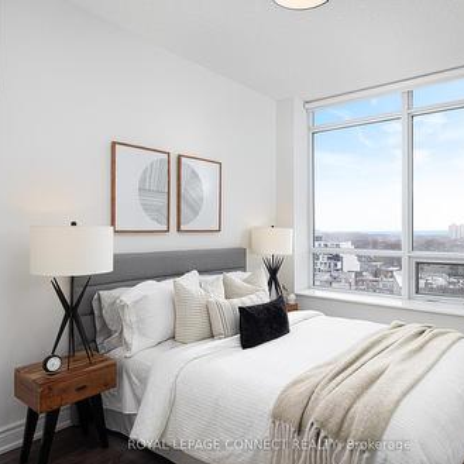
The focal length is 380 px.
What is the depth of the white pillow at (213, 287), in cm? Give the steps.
Endpoints: (200, 285), (223, 285)
Physical span ≈ 18.3 cm
Span in the image = 223 − 200 = 23 px
Distance = focal length × physical span / span in the image = 380 × 18.3 / 23 = 302.3 cm
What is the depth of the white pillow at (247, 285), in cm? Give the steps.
Endpoints: (224, 293), (265, 287)
Physical span ≈ 33.4 cm
Span in the image = √((265 − 224)² + (293 − 287)²) = 41 px
Distance = focal length × physical span / span in the image = 380 × 33.4 / 41 = 309.6 cm
